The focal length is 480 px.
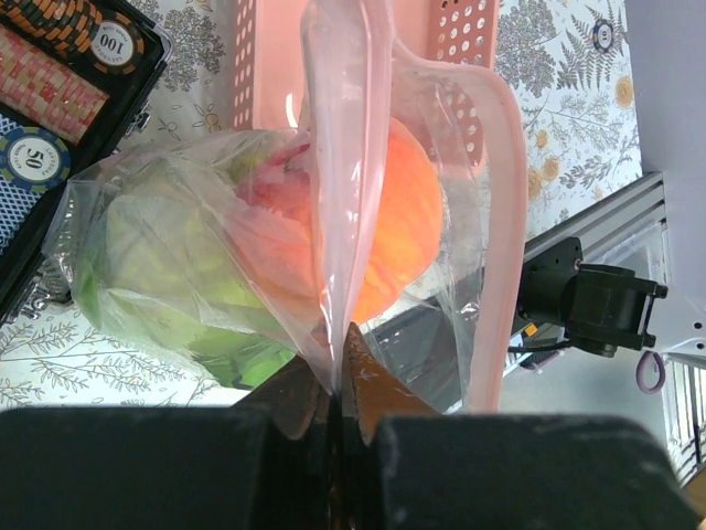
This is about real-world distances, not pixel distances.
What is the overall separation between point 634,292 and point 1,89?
1.669 ft

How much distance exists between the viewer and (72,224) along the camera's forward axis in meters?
0.292

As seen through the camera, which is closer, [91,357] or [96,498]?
[96,498]

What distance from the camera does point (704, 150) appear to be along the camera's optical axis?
650 mm

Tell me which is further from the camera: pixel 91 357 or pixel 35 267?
pixel 91 357

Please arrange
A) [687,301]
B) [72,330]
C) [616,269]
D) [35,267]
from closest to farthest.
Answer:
[35,267]
[72,330]
[687,301]
[616,269]

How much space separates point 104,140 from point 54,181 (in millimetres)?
40

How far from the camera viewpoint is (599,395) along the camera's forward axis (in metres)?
0.694

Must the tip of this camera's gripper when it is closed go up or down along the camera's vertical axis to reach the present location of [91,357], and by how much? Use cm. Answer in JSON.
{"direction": "down", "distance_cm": 4.8}

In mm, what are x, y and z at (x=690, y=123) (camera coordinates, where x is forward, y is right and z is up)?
(649, 458, 193)

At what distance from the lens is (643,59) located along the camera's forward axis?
0.649 m

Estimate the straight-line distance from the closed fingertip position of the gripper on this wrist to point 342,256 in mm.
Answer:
52

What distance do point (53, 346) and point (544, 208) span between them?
1.738 feet

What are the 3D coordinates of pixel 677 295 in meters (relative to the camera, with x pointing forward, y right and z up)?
(0.432, 0.295, -0.028)

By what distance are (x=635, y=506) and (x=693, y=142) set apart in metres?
0.793

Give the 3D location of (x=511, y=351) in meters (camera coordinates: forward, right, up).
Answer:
(0.573, 0.190, -0.104)

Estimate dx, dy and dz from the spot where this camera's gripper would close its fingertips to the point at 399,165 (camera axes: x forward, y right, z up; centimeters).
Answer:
(-0.6, 1.9, 5.0)

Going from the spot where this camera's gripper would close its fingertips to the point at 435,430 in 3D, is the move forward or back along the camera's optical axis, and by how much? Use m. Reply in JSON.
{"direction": "back", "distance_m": 0.116}

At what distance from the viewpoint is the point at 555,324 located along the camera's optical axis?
51.6 cm

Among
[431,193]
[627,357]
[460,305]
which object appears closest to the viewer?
[431,193]

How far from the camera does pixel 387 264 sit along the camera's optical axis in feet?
0.488

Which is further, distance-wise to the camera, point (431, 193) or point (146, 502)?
point (431, 193)

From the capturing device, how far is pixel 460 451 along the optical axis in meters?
0.032

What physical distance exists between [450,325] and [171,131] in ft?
1.120

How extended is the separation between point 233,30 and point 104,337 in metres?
0.256

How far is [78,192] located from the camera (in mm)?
292

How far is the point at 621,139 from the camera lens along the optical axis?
0.647 meters
